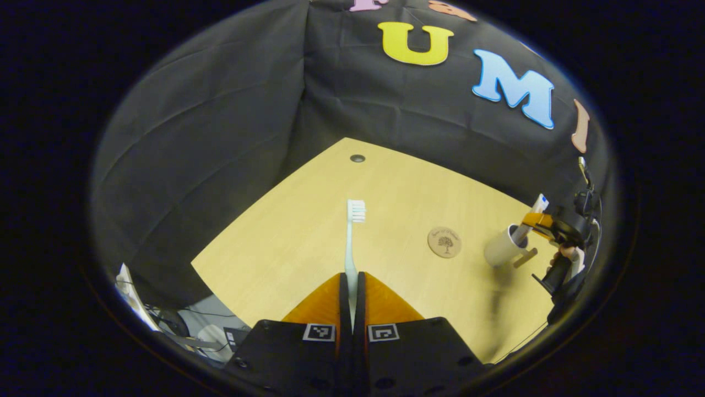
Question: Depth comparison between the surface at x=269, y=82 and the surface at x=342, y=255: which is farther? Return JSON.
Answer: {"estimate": "surface at x=269, y=82"}

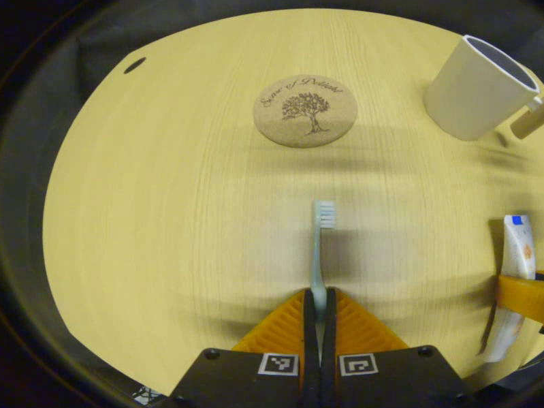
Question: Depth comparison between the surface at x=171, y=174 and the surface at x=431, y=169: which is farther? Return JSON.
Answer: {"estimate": "surface at x=171, y=174"}

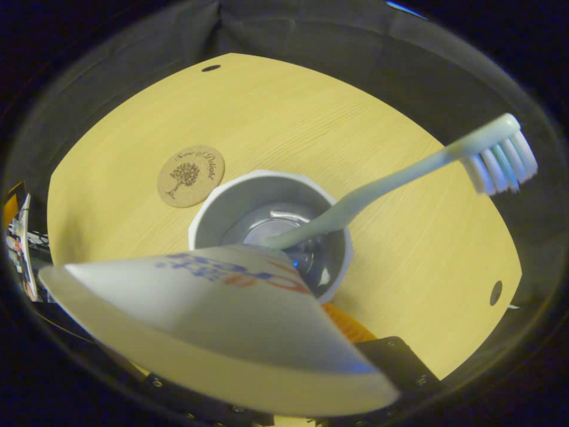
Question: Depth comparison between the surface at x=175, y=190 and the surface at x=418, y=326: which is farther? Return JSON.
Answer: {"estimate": "surface at x=175, y=190"}

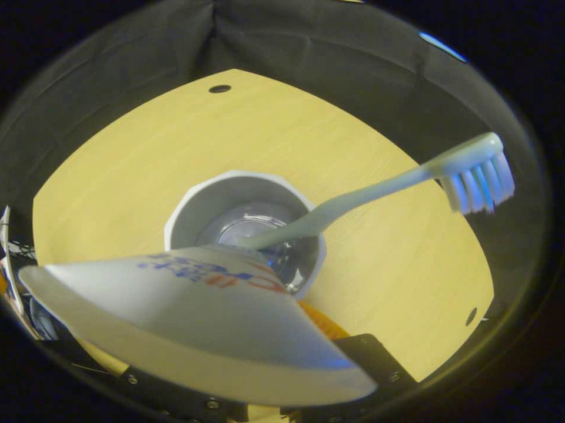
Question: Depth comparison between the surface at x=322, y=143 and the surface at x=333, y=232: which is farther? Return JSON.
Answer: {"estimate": "surface at x=322, y=143"}

